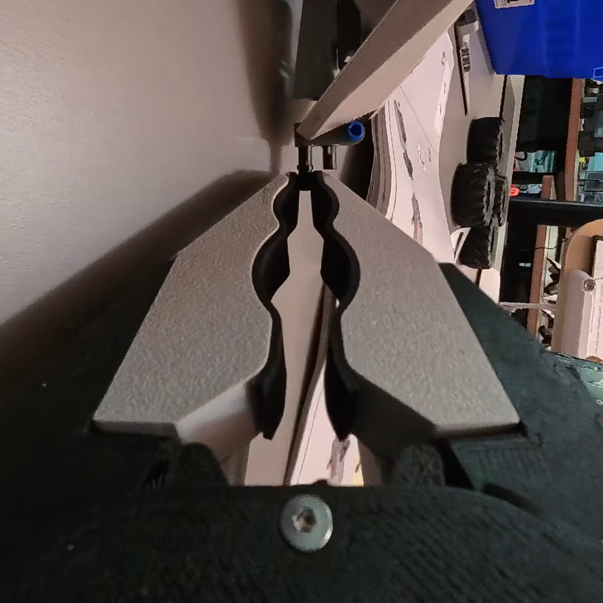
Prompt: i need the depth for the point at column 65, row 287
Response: 95 millimeters

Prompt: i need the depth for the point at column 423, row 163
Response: 255 millimeters

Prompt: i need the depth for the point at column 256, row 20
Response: 123 millimeters

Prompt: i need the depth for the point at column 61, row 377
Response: 74 millimeters

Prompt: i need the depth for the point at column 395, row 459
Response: 77 millimeters

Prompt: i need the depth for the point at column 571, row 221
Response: 806 millimeters

